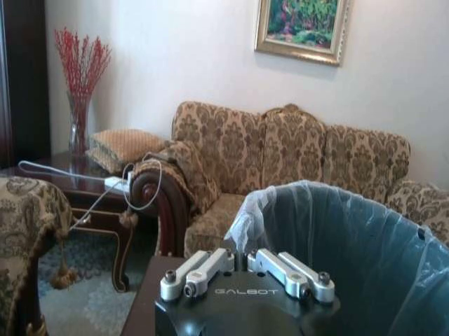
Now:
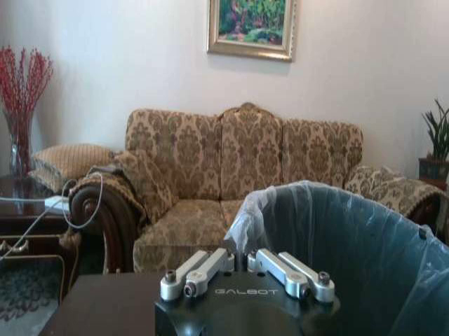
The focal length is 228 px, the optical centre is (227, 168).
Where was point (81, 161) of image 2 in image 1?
[135, 146]
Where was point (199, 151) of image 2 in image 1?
[243, 148]
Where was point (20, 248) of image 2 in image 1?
[84, 221]
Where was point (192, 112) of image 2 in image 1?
[238, 109]
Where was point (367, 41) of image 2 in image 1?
[422, 50]
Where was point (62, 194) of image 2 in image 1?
[122, 176]
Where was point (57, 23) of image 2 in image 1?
[116, 13]
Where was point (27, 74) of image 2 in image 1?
[88, 60]
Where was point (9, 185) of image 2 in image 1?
[67, 161]
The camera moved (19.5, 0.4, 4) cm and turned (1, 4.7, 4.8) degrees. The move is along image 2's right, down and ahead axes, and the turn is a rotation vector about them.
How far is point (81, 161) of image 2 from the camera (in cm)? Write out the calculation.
In image 1: (135, 146)
Lens distortion: small, but non-square pixels can throw off triangulation
Estimated depth ≈ 157.9 cm
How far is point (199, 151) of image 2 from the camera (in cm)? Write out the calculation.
In image 1: (243, 148)
Lens distortion: small
With the camera's turn undone = (243, 148) rotated by (-1, -4.7, -4.8) degrees = (223, 152)
Parallax in x = 223 − 199 = 24 px
Pixels from centre = 223 − 227 = -4 px
Depth = (focal length × move right − pixels from centre × move ahead) / parallax = (228 × 19.5 − (-4) × 4) / 24 = (4446 − (-16)) / 24 = 4462 / 24 = 185.9 cm
